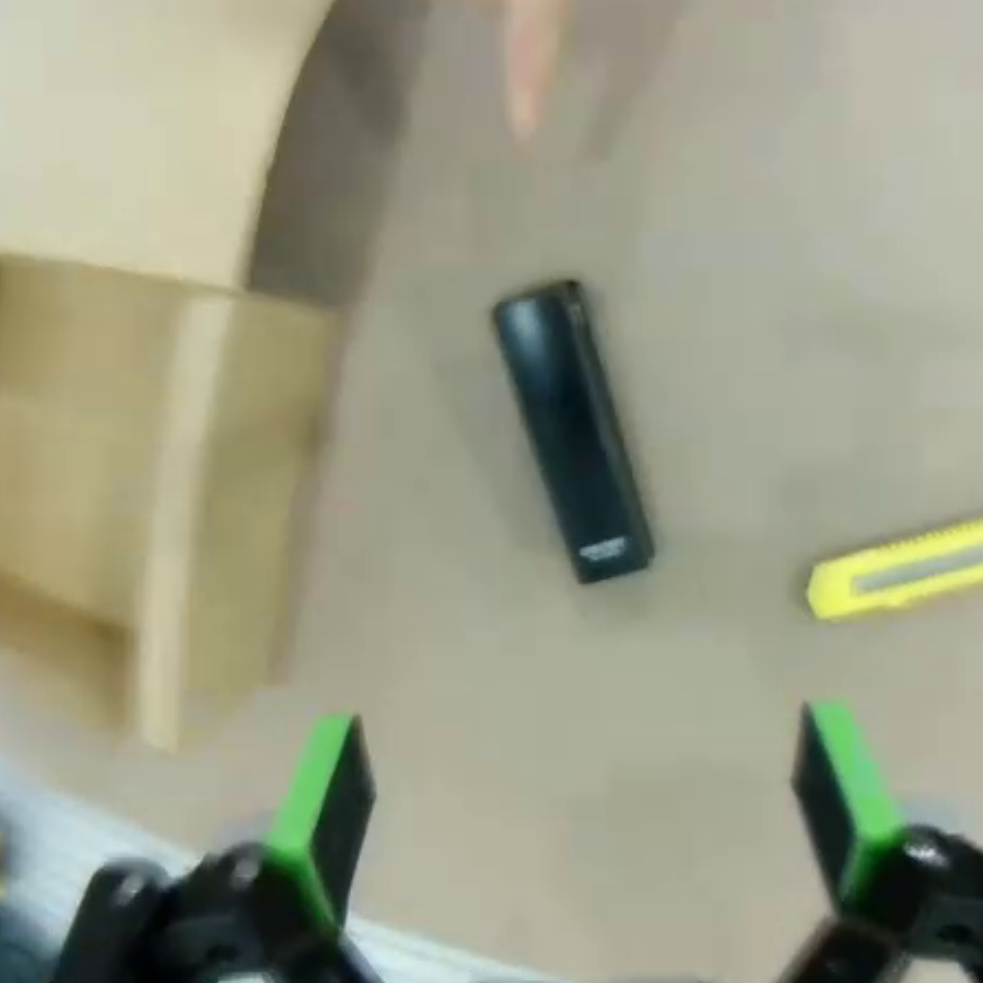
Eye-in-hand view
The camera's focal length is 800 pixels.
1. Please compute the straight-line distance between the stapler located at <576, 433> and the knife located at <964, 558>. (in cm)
17.4 centimetres.
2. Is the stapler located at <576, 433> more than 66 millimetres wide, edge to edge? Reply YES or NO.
NO.
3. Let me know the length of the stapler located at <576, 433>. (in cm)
11.0 centimetres.
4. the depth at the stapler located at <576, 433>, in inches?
11.1 inches.
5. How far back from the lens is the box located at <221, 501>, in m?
0.281 metres.
